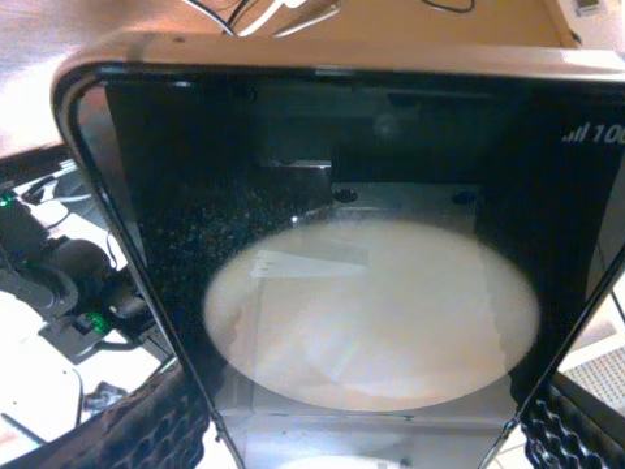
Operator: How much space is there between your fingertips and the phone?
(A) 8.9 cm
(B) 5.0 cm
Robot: B
